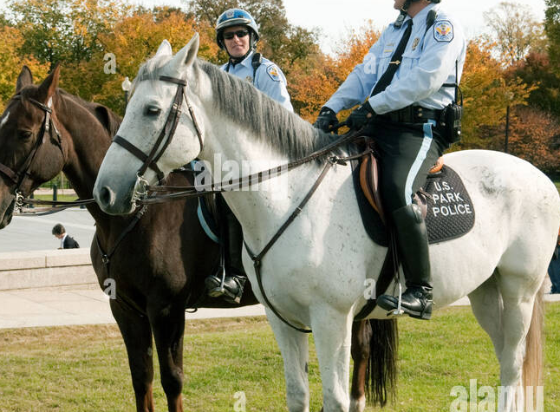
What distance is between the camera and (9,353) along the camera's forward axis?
32.0 feet

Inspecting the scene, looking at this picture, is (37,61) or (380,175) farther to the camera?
(37,61)

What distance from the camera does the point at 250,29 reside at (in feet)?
22.4

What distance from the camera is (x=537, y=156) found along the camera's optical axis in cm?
5697

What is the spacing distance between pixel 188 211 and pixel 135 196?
75.4 inches

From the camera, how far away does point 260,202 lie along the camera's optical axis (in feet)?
17.0

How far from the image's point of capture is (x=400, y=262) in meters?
5.46

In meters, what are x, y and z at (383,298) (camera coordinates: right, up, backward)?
(0.66, -0.59, -5.40)

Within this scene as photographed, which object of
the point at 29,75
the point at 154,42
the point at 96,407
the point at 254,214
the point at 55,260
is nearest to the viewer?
the point at 254,214

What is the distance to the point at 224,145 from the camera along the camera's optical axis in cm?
513

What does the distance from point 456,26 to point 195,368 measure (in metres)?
5.10

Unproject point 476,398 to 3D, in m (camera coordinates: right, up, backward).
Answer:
(1.87, -1.83, -8.10)

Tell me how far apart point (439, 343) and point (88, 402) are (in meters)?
4.63

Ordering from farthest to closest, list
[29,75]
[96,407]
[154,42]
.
[154,42] → [96,407] → [29,75]

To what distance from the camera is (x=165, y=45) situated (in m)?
4.96

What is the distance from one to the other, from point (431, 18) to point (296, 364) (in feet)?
7.98

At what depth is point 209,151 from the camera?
200 inches

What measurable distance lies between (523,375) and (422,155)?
223cm

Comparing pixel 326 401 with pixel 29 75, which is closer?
pixel 326 401

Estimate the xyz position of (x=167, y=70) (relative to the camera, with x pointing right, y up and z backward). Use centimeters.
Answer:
(-64, 77, -480)

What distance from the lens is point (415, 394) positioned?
27.4 feet

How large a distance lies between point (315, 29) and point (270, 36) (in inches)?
229

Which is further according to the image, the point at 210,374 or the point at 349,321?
the point at 210,374
